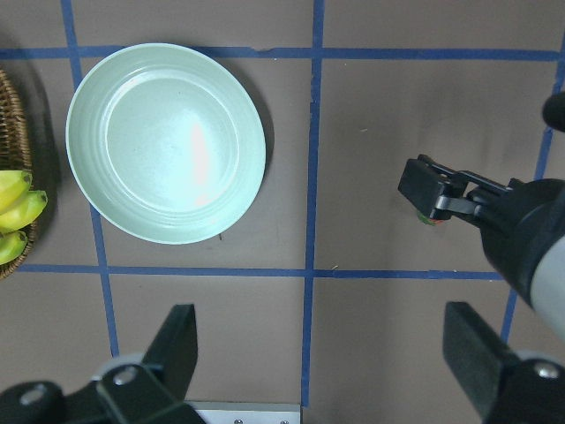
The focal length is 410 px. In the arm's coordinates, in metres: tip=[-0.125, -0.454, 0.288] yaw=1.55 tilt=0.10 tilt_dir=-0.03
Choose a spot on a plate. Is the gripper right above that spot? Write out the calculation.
Plate: at (165, 137)
Where the gripper would land: (306, 165)
Error right in the image ≈ -0.144 m
Error up in the image ≈ 0.032 m
Image right, in the arm's axes = (cos(yaw), sin(yaw)) = (cos(1.55), sin(1.55)) = (0.021, 1.000)
Image up, in the arm's axes = (-sin(yaw), cos(yaw)) = (-1.000, 0.021)
Move = error right · image right + error up · image up = -0.144 · (0.021, 1.000) + 0.032 · (-1.000, 0.021) = (-0.035, -0.143) m
Target = tip + move = (-0.125, -0.454) + (-0.035, -0.143) = (-0.160, -0.597) m
Distance to move = √((-0.035)² + (-0.143)²) = 0.147 m
Lined up (within 0.02 m)? 0.147 ≥ 0.02, so no
